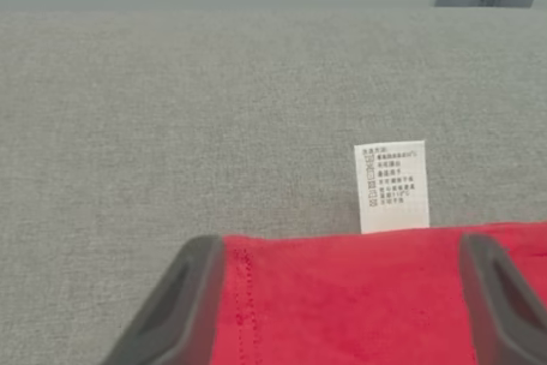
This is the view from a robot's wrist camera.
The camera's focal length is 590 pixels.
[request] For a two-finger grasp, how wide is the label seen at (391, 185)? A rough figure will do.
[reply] 3 centimeters
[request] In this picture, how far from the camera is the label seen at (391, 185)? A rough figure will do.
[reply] 21 centimeters
